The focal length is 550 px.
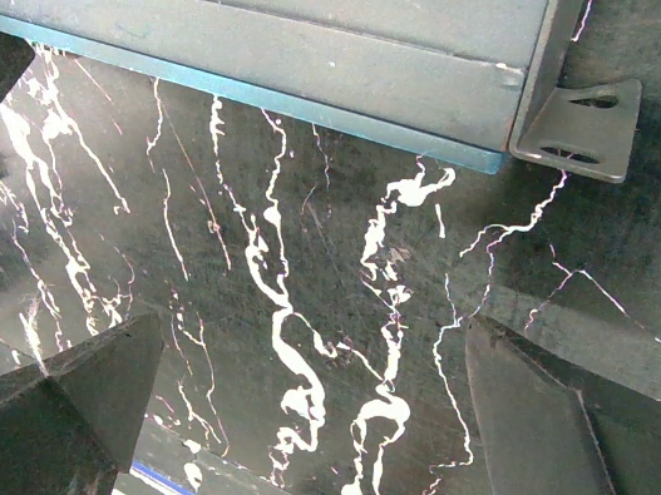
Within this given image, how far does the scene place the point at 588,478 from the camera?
0.250 feet

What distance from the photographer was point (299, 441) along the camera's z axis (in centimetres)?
26.6

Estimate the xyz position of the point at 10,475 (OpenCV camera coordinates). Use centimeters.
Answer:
(-4.8, 3.4, 8.0)

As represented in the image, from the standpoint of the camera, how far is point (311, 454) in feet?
0.87

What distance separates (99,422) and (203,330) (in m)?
0.15

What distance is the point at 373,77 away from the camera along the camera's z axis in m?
0.10

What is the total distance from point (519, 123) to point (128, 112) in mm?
161

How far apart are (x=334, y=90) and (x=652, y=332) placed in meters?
0.11

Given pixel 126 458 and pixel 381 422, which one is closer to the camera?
pixel 126 458

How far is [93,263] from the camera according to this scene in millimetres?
278

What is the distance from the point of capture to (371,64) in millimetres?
104

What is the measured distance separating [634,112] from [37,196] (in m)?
0.26

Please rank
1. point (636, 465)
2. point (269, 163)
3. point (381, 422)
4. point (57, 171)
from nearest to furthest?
point (636, 465) → point (269, 163) → point (381, 422) → point (57, 171)

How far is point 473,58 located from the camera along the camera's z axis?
9.4 cm

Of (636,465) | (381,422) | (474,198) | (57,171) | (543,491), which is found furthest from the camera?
(57,171)

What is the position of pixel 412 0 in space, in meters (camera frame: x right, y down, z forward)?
(0.014, -0.043, 0.095)

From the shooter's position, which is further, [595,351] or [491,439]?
[595,351]

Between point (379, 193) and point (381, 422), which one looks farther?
point (381, 422)

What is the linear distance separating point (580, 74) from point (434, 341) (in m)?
0.10

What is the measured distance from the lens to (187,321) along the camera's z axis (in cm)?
26.1

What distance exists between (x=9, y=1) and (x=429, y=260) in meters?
0.14

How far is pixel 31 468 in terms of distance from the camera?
0.280 ft

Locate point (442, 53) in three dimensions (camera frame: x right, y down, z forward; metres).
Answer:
(0.020, -0.034, 0.097)
